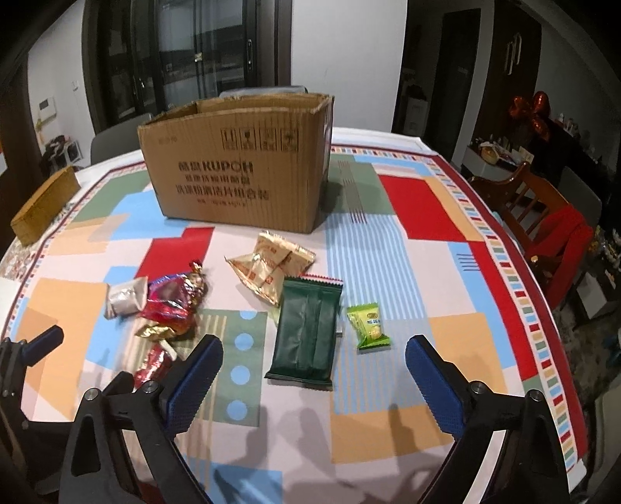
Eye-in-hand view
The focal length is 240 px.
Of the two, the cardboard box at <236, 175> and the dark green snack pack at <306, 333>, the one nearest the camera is the dark green snack pack.
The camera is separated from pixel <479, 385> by 0.06 m.
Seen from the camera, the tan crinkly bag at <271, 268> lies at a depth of 0.22 m.
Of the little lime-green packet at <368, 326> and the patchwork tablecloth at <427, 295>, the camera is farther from the patchwork tablecloth.
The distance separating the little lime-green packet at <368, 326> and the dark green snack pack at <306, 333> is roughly 0.06 m.
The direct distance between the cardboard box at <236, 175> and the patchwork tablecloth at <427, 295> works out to 0.25 m.
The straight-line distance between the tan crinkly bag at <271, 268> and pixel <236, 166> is 0.12 m.
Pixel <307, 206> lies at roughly 0.26 m from the camera.
